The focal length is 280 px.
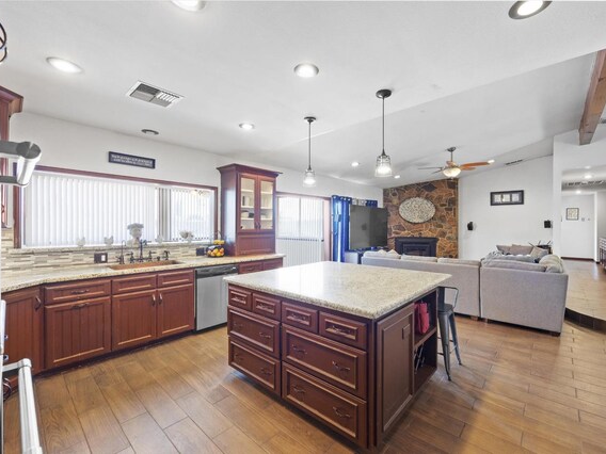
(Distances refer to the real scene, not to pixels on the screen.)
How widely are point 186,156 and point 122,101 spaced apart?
146 centimetres

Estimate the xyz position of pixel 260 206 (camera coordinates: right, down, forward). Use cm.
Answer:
(-65, -32, 447)

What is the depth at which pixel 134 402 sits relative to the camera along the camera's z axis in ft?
7.24

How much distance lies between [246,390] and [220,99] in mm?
2462

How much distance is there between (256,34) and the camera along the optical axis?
167cm

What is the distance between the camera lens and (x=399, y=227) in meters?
8.31

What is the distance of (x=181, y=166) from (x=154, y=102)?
1469mm

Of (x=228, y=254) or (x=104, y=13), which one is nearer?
(x=104, y=13)

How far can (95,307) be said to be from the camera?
277cm

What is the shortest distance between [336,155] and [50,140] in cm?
374

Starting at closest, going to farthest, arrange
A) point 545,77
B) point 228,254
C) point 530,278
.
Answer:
point 545,77
point 530,278
point 228,254

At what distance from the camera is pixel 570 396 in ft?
6.84

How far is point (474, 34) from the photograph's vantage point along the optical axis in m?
1.60

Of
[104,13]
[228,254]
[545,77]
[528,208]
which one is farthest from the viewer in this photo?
[528,208]

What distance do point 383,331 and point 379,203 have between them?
7352mm

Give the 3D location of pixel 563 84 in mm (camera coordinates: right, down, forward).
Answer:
(2874, -1566, 2990)

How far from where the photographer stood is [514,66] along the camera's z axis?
190 centimetres

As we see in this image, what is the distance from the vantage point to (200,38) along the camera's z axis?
1712mm

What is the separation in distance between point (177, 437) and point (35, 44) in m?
2.57

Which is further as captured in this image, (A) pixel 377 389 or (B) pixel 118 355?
(B) pixel 118 355

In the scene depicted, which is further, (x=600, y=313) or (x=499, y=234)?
(x=499, y=234)

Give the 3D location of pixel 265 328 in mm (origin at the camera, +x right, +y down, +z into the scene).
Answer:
(-283, 776, 2178)

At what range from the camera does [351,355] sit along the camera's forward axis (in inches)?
65.0
